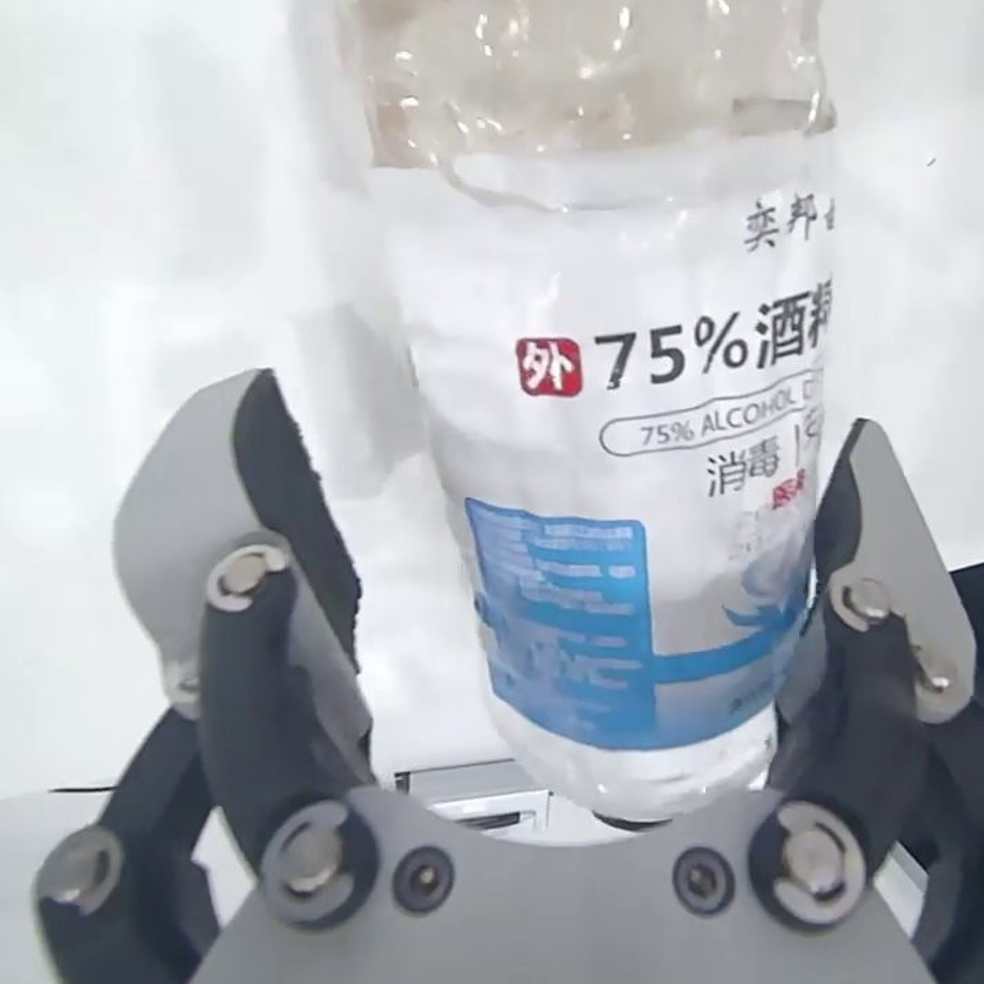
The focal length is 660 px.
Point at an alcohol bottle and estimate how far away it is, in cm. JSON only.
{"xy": [598, 230], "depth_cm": 6.6}
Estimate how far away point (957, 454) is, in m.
0.173
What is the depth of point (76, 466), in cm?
12.9
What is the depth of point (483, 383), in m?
0.077
